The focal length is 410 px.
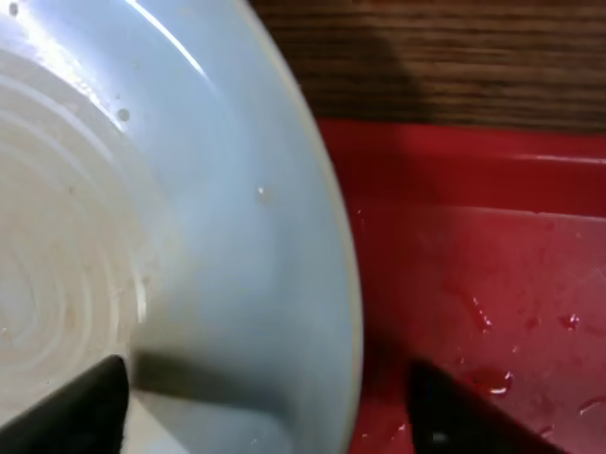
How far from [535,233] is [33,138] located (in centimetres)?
11.6

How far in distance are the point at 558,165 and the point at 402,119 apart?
3.2cm

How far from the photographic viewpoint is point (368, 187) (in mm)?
94

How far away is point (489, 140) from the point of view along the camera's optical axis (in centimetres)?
8.2

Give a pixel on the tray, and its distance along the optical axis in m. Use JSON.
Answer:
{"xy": [499, 278], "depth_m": 0.097}

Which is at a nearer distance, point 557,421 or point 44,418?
point 44,418

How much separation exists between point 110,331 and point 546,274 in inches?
4.05

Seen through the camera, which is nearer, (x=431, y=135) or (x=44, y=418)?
(x=44, y=418)

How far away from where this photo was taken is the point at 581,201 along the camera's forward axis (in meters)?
0.090

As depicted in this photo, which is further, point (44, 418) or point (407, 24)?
point (407, 24)

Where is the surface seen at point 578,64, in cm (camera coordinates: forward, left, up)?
(9.4, -6.0, 3.5)

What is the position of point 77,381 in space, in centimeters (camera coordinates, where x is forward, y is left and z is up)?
(7.3, 4.2, -2.9)

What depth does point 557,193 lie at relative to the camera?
0.088 metres

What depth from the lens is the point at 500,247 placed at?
0.096 m

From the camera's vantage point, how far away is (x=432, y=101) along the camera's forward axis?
0.313ft

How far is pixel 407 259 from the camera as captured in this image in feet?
0.321

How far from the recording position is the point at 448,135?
0.272 feet

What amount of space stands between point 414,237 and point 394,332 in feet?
0.077
